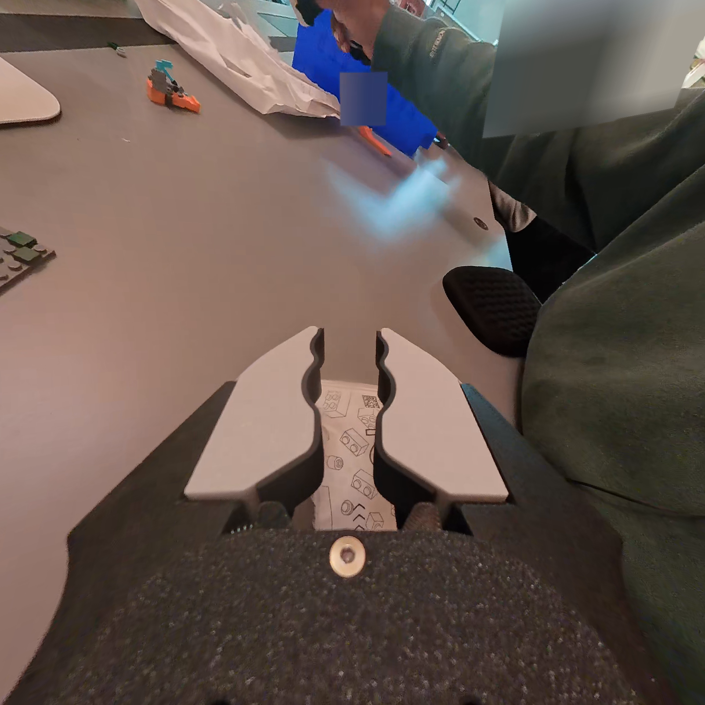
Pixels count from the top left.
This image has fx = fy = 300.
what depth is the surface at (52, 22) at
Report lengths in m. 0.283 metres or so.
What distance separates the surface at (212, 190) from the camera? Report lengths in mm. 259 millimetres or so.
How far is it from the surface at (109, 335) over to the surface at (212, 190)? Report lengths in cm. Roughly 16.7 centimetres in a straight line.
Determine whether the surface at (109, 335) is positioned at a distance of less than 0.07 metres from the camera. no
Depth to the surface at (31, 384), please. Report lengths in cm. Roughly 13.2 centimetres.
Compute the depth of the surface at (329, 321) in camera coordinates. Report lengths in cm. That's 23.9 centimetres.
